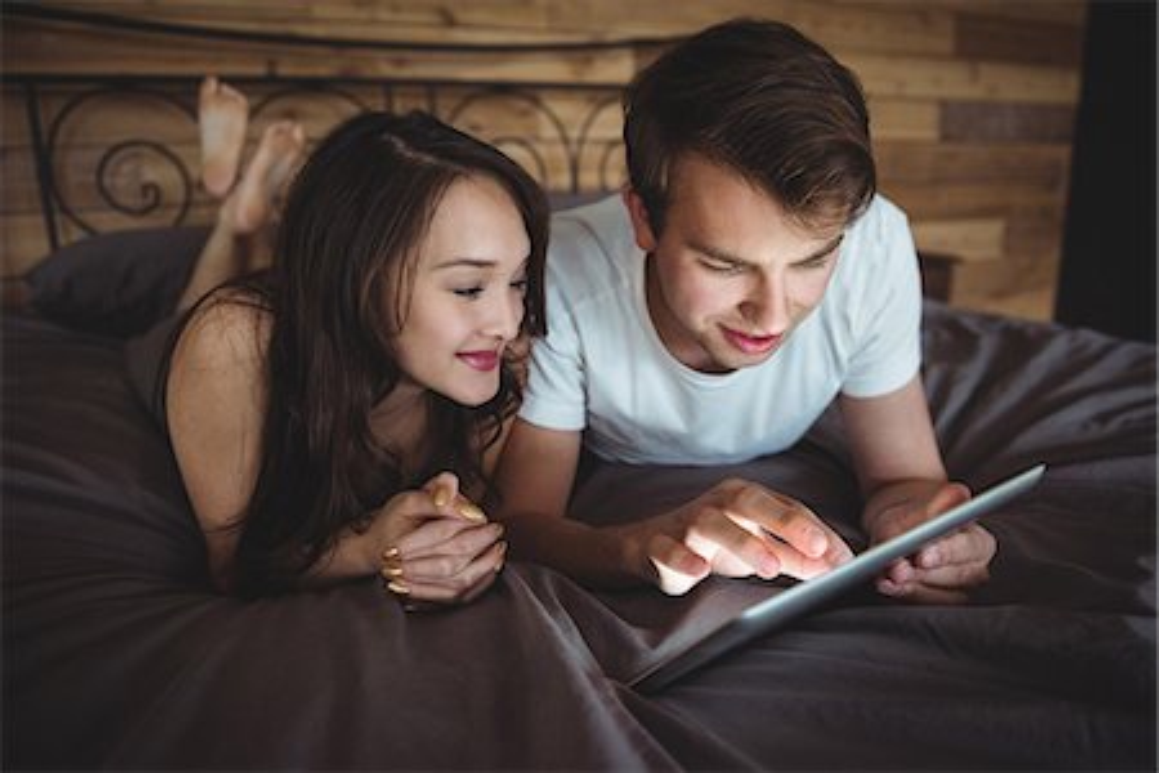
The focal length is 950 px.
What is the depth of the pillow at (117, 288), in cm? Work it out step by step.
Endpoints: (25, 279), (193, 268)
Physical size ≈ 26.3 cm
Size in the image = √((193 - 25)² + (279 - 268)²) = 168 px
Distance from the camera = focal length × physical size / size in the image = 950 × 26.3 / 168 = 148.7 cm
